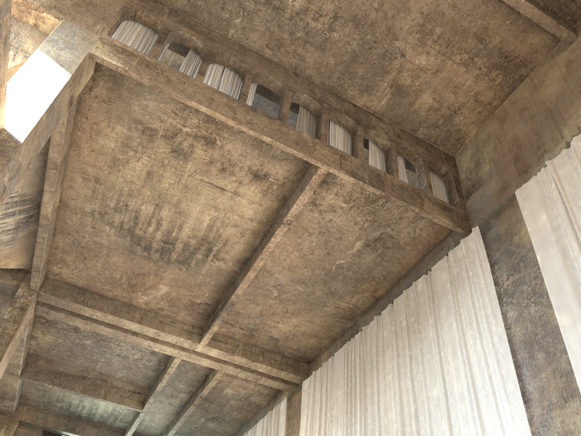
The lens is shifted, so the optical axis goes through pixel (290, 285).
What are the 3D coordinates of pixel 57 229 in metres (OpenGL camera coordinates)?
(-5.67, 1.36, -12.15)

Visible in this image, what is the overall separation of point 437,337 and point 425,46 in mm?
6016

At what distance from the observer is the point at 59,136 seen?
9448mm

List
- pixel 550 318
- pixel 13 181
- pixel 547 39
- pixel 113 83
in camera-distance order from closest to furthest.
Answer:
pixel 13 181 → pixel 550 318 → pixel 113 83 → pixel 547 39

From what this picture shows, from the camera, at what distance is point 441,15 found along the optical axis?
9.87 meters

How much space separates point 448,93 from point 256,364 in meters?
9.05

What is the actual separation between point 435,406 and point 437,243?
397cm

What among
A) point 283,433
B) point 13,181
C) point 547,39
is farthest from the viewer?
point 283,433

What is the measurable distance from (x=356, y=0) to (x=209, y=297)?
795 cm

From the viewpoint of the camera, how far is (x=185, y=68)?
9654 mm

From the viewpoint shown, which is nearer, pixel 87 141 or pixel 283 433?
pixel 87 141

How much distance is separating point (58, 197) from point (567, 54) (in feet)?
36.0

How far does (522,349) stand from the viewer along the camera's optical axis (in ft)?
26.8

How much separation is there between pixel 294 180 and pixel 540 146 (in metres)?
4.82

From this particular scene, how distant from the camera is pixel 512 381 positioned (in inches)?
312

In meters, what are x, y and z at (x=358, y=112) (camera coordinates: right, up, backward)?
(1.55, 3.93, -11.30)

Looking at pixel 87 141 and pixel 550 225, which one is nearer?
pixel 550 225

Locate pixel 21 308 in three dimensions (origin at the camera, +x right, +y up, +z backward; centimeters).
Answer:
(-687, -59, -1275)

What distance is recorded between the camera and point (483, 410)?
8294 mm

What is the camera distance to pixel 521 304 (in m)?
8.55

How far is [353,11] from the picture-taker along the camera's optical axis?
9.94 metres

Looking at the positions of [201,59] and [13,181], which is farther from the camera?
[201,59]

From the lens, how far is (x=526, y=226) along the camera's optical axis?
8853 millimetres
